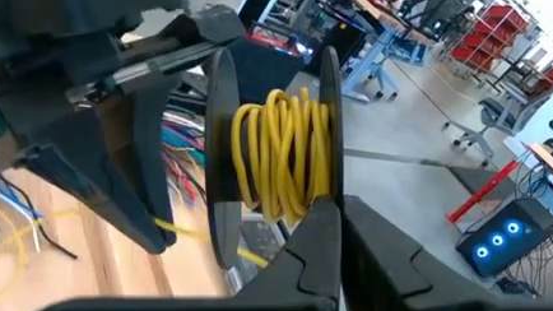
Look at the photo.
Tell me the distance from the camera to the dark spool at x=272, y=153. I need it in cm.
Approx. 12.4 cm
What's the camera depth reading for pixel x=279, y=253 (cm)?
Approx. 7.2 cm
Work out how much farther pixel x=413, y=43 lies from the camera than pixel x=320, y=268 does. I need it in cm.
Approx. 332.2 cm
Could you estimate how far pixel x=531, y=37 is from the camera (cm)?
Approx. 421.2 cm
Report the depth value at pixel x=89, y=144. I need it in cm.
Approx. 17.2 cm
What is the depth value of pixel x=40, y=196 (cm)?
Approx. 38.3 cm
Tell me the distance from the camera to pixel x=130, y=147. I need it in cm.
Approx. 18.8 cm
